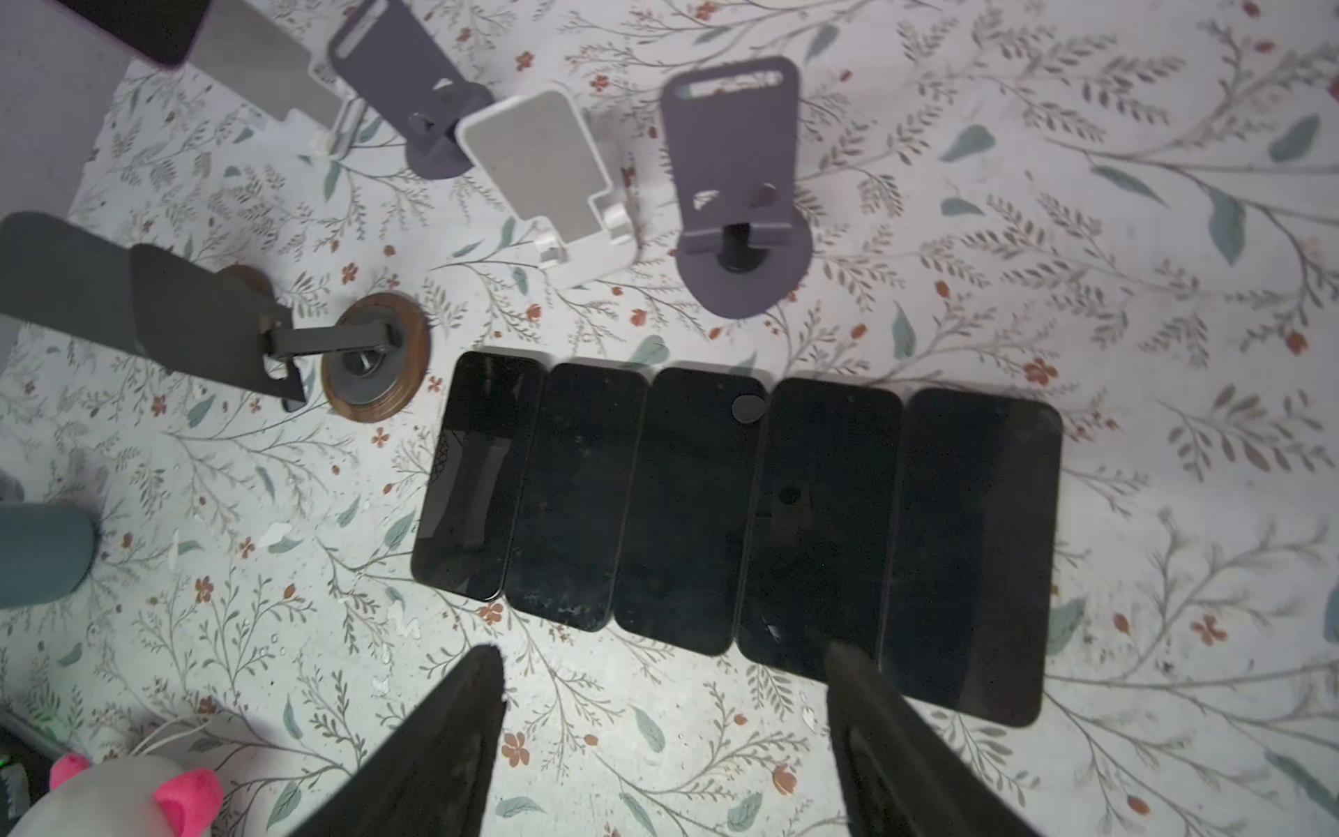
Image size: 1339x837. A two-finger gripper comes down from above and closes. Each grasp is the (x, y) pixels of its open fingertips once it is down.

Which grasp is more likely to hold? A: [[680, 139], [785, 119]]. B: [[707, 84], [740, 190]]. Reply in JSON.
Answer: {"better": "B", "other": "too_narrow"}

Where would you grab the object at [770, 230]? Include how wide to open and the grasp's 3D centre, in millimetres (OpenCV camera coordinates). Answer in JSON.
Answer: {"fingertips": [[646, 154], [823, 112]], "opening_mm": 80, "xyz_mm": [30, -115, 212]}

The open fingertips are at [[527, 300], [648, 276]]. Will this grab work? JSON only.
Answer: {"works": false, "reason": "slips"}

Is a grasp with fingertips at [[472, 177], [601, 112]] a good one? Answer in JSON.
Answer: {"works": true}

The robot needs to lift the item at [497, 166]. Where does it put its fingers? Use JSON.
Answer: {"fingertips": [[469, 178], [609, 125]]}

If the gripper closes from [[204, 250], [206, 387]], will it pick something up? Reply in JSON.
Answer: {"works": true}

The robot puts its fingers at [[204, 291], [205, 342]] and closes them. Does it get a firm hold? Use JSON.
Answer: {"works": false, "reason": "too_narrow"}

